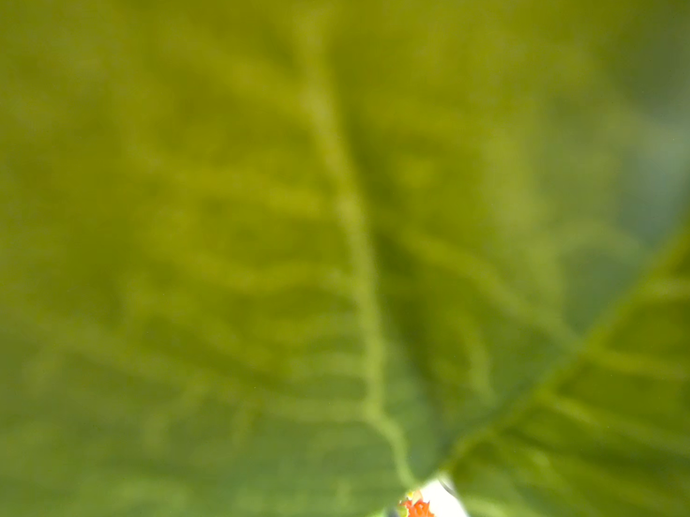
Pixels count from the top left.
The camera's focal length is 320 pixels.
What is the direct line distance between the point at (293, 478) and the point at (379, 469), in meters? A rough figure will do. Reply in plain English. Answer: 0.02 m or so.
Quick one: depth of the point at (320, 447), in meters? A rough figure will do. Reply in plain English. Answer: Somewhere near 0.06 m.
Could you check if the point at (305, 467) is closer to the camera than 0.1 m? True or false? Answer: true
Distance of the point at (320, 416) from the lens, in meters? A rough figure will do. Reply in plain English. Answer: It's 0.06 m away.
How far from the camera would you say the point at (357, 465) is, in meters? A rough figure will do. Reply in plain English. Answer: Its depth is about 0.07 m.
